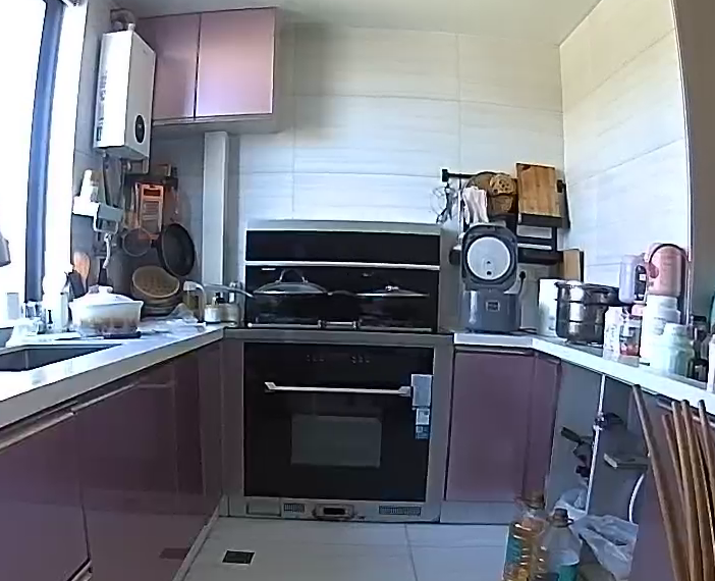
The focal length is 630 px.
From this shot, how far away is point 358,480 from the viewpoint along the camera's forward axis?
2495mm

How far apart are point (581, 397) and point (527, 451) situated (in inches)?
22.54

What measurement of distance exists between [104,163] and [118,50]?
1.656ft

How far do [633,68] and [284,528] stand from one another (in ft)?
7.49

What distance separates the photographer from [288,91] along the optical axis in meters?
3.00

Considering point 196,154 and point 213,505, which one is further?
point 196,154

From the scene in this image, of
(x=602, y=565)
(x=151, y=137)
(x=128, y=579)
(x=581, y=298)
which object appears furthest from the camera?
(x=151, y=137)

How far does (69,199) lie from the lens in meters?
2.26

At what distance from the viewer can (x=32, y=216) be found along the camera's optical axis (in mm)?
2224

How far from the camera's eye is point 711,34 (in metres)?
1.80

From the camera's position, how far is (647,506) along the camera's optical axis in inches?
54.13

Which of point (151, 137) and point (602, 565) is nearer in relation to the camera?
point (602, 565)

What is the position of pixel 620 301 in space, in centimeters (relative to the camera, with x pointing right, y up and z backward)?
(94.0, -0.5, -211.4)

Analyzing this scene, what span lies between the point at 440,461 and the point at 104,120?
2.00 m

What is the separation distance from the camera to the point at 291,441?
2.48 meters

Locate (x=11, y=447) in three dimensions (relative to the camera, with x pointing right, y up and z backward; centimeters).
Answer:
(-50.1, -20.8, -78.7)

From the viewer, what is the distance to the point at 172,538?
1687 mm
